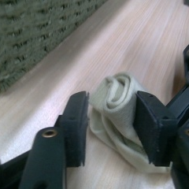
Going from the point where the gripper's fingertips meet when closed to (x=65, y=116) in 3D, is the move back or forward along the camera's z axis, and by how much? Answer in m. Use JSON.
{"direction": "back", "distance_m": 0.038}

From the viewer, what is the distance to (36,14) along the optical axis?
0.117 metres

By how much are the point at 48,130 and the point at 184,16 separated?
1.053 feet

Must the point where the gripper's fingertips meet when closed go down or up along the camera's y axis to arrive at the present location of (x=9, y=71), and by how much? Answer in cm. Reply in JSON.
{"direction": "up", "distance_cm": 2.4}

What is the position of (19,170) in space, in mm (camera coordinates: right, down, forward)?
(-28, 29, 65)

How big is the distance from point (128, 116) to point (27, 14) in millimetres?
91

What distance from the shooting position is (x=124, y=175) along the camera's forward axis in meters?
0.122

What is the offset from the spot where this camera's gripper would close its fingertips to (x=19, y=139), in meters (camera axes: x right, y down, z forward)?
(-0.061, 0.023, 0.003)

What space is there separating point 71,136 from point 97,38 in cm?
14.9

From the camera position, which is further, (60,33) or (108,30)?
(108,30)

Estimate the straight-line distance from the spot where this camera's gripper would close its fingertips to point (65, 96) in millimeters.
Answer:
46

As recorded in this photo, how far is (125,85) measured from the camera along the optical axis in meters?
0.099

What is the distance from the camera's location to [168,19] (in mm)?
270

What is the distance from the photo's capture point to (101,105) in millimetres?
101

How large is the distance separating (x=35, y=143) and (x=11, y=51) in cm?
7.7

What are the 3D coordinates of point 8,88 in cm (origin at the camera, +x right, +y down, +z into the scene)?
(-6.6, -0.5, 13.2)

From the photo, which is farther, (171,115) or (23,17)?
(23,17)

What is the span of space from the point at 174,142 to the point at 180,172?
0.012 meters

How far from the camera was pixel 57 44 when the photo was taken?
170mm

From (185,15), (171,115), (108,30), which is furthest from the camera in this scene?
(185,15)

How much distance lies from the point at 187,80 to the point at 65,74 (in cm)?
9.9

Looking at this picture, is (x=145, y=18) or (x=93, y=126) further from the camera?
(x=145, y=18)

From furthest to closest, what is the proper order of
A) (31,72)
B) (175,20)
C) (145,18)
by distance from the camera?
(175,20)
(145,18)
(31,72)

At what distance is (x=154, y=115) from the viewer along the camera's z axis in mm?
75

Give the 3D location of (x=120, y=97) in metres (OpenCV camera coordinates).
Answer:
(0.014, 0.002, 0.096)

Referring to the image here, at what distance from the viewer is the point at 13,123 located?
0.121 meters

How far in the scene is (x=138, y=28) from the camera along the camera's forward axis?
23.1cm
